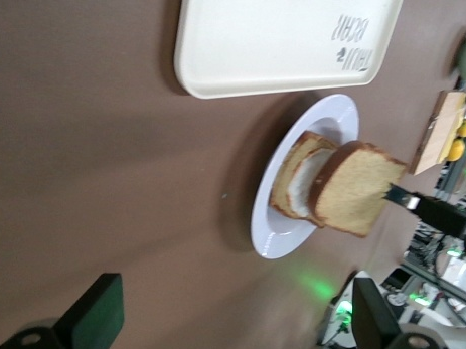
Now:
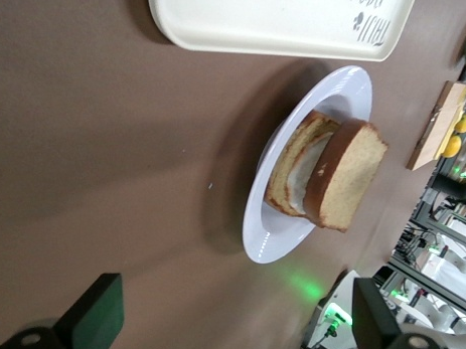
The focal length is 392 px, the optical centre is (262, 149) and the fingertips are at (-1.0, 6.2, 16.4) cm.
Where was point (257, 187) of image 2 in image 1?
[261, 195]
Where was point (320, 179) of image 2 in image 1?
[317, 187]
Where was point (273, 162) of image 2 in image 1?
[273, 174]
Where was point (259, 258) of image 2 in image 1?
[265, 254]
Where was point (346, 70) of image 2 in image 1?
[332, 98]
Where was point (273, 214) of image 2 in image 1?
[277, 217]
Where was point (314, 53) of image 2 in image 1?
[303, 87]
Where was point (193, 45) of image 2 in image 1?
[207, 95]
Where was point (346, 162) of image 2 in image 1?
[342, 174]
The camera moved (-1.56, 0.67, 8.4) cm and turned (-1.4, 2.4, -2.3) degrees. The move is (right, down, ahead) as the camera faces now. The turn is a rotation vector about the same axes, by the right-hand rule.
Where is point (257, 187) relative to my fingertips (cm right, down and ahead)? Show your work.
In image 1: (261, 195)
Lens distortion: small
Without the rotation = (261, 195) rotated by (1.4, -2.4, 2.3) degrees = (243, 185)
Parallax in x = 243 - 257 = -14 px
Pixels from centre = 243 - 262 = -19 px
Depth = (focal length × move right - pixels from centre × move ahead) / parallax = (392 × (-1.56) - (-19) × 8.4) / (-14) = (-611.52 - (-159.6)) / (-14) = -451.92 / (-14) = 32.3 cm
Right of the camera = (x - centre x) × depth / focal length = (257 - 262) × 32.3 / 392 = -0.4 cm
Down from the camera = (y - centre y) × depth / focal length = (187 - 149) × 32.3 / 392 = 3.1 cm
From the fingertips = (right, down, depth) - fingertips = (-0.4, 3.1, 32.3) - (-1.0, 6.2, 16.4) = (0.6, -3.1, 15.9) cm
If I closed now, would that point be between the fingertips? no
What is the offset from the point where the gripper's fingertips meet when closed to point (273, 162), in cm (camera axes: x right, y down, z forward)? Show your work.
In image 1: (273, 174)
Lens distortion: small
Without the rotation = (273, 174) rotated by (1.4, -2.4, 2.3) degrees = (256, 164)
Parallax in x = 256 - 273 = -17 px
Pixels from centre = 256 - 262 = -6 px
Depth = (focal length × move right - pixels from centre × move ahead) / parallax = (392 × (-1.56) - (-6) × 8.4) / (-17) = (-611.52 - (-50.4)) / (-17) = -561.12 / (-17) = 33.0 cm
Right of the camera = (x - centre x) × depth / focal length = (273 - 262) × 33.0 / 392 = 0.9 cm
Down from the camera = (y - centre y) × depth / focal length = (162 - 149) × 33.0 / 392 = 1.1 cm
From the fingertips = (right, down, depth) - fingertips = (0.9, 1.1, 33.0) - (-1.0, 6.2, 16.4) = (1.9, -5.1, 16.6) cm
If I closed now, would that point be between the fingertips? no
